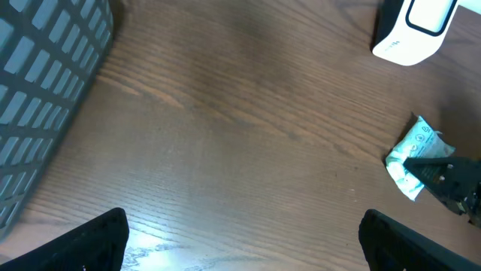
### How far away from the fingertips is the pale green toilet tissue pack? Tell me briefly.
Around 0.430 m, I'd say.

